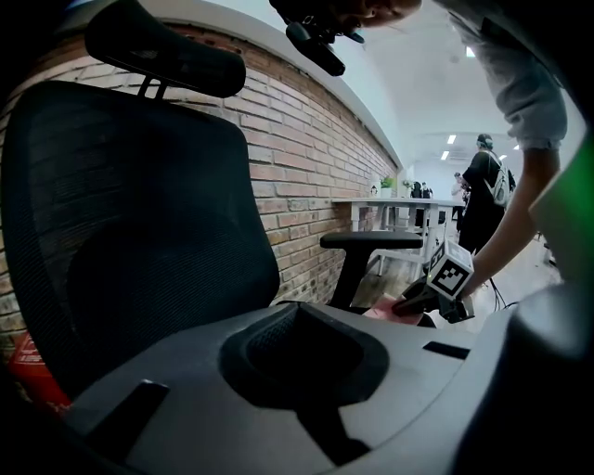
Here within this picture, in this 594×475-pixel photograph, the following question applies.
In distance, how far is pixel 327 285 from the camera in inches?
35.13

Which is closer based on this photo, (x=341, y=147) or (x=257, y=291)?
(x=257, y=291)

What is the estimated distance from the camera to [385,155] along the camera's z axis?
4.800 feet

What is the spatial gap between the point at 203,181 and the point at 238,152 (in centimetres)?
15.1

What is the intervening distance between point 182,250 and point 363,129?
1.468 m

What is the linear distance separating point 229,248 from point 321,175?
59.9 cm

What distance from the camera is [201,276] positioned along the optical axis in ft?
0.770

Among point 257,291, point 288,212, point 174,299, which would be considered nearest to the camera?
point 174,299

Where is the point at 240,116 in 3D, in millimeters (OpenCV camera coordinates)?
(-198, -414, 390)

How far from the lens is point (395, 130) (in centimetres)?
118.4

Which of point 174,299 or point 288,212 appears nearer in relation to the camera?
point 174,299

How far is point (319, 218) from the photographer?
73.4 cm

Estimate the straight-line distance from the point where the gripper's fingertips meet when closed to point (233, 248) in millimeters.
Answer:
248

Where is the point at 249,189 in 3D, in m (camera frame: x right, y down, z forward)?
(-0.135, -0.124, 0.376)

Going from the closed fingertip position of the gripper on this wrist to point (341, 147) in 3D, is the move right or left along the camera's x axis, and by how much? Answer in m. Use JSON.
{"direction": "right", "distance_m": 0.276}

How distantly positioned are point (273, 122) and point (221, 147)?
0.292 metres

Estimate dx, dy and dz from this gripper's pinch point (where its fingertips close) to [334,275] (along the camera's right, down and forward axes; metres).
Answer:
(0.253, 0.238, 0.821)

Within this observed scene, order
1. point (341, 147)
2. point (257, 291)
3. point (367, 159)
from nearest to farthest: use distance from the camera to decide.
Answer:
point (257, 291)
point (341, 147)
point (367, 159)

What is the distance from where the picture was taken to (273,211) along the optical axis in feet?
1.774

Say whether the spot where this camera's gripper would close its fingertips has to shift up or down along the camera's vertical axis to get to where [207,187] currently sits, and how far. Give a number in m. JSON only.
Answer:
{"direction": "up", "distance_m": 0.155}

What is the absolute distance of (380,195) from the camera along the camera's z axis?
3.543 feet

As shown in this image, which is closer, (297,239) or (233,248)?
(233,248)

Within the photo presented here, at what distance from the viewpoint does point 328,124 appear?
690mm

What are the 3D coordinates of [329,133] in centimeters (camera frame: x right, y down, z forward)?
(18.7, -58.4, 70.3)

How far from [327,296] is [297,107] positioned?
1.138m

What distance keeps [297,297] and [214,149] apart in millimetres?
726

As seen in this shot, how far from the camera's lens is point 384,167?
1.452m
